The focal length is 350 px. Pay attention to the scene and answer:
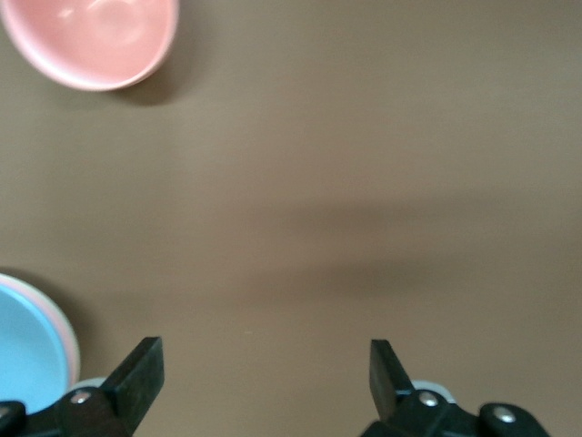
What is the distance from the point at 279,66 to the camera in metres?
0.357

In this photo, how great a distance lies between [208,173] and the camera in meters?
0.370

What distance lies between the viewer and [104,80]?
1.040 feet

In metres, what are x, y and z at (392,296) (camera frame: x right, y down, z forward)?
(0.115, 0.088, 0.406)

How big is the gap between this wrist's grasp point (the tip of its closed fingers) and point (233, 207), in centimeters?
23.2

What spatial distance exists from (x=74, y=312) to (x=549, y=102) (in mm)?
573

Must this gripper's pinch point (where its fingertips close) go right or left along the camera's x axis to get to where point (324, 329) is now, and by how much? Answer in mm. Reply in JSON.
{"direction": "right", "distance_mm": 47}

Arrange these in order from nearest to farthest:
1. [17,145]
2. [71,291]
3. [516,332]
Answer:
[17,145] → [71,291] → [516,332]

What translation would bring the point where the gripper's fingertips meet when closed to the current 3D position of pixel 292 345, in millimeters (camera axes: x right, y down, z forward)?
(10, 87, 246)

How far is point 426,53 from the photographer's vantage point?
365 millimetres

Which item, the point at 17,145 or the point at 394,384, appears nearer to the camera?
the point at 394,384

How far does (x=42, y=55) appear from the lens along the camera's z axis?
305 millimetres

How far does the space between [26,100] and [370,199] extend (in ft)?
1.192

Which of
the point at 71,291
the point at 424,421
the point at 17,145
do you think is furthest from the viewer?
the point at 71,291

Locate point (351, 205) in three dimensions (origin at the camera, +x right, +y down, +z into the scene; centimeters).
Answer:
(6.4, -1.6, 38.6)

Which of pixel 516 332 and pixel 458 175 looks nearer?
pixel 458 175

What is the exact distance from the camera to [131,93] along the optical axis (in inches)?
13.81

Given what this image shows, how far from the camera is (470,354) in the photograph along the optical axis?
1.404 feet

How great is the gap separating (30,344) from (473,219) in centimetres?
49.5

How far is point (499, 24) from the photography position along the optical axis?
36.6 centimetres

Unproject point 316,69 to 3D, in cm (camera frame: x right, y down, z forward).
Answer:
(2.4, -15.4, 36.0)

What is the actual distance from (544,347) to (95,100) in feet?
1.932

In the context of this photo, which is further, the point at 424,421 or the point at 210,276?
the point at 210,276

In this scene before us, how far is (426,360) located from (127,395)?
393 millimetres

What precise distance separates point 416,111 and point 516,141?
0.121m

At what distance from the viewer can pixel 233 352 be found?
407 millimetres

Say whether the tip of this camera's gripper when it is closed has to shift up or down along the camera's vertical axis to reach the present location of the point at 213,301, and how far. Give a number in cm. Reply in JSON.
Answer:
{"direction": "down", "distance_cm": 3.2}
